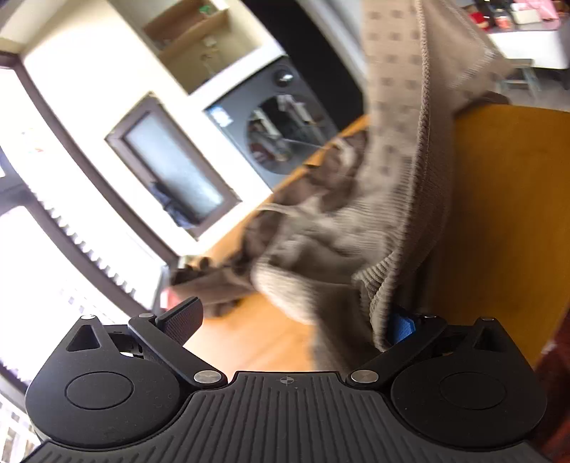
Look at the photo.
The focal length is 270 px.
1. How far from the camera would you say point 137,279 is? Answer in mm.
1524 millimeters
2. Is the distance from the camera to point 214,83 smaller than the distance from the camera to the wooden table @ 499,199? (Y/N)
N
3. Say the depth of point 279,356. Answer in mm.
227 millimeters
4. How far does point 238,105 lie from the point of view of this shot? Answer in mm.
1484 millimeters
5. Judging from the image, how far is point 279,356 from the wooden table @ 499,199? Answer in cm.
25.2 centimeters
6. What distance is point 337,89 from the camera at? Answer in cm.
159.9 centimeters
